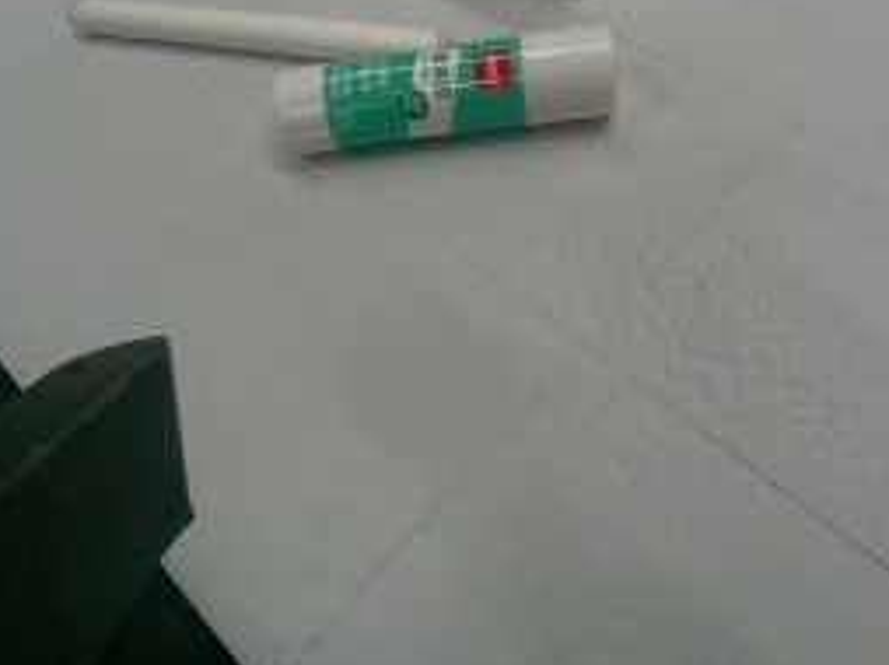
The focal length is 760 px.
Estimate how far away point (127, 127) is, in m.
0.253
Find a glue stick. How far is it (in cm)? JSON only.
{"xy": [530, 78], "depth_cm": 20.9}
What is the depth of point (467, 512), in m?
0.177
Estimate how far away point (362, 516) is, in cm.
18.0
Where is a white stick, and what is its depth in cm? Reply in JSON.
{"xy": [124, 19], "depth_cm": 26.8}
